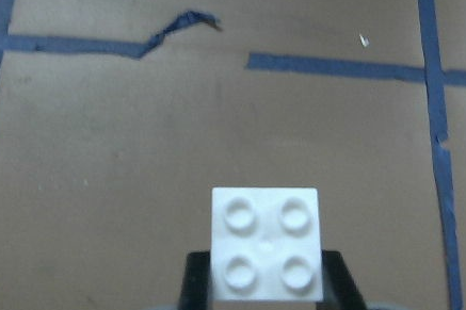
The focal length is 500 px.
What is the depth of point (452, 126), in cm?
27.0
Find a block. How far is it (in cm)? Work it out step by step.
Location: (266, 254)
Opposite edges: (267, 189), (267, 299)
Span in pixels = 299 - 189 = 110 px
Actual span ≈ 3.1 cm
Depth = focal length × actual span / span in pixels = 500 × 3.1 / 110 = 14.1 cm
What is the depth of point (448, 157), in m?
0.26
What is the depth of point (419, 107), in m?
0.27
